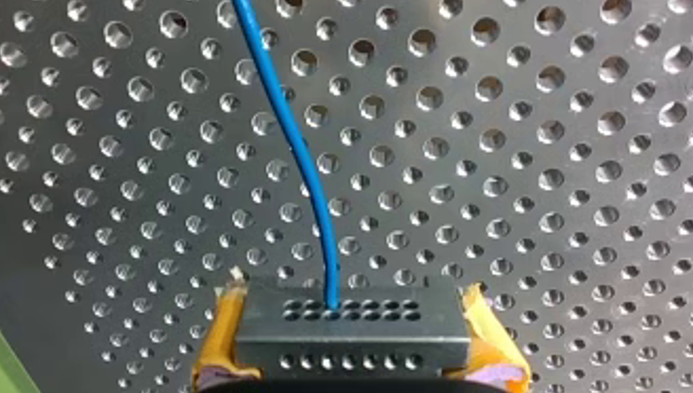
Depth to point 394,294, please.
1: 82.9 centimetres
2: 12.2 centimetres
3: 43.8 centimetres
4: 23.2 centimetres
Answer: 2
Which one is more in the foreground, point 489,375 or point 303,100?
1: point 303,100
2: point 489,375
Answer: 2
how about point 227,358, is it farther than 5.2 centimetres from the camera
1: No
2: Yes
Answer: 2
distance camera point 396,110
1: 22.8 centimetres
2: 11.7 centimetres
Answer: 1
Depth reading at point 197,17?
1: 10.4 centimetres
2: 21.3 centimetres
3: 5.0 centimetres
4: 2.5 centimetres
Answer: 2
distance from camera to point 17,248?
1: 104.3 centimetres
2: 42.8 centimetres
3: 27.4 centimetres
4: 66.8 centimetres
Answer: 3
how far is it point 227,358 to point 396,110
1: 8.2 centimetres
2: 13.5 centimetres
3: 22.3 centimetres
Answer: 2
